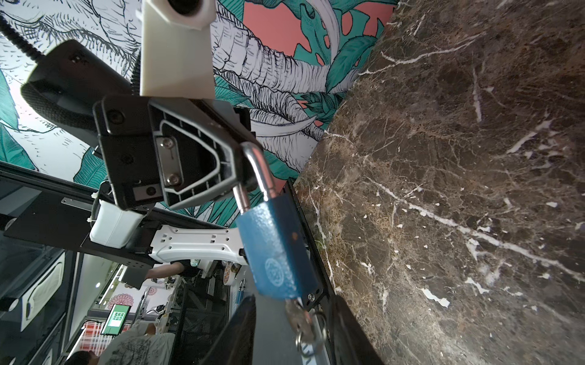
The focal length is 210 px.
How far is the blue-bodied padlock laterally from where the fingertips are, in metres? 0.007 to the left
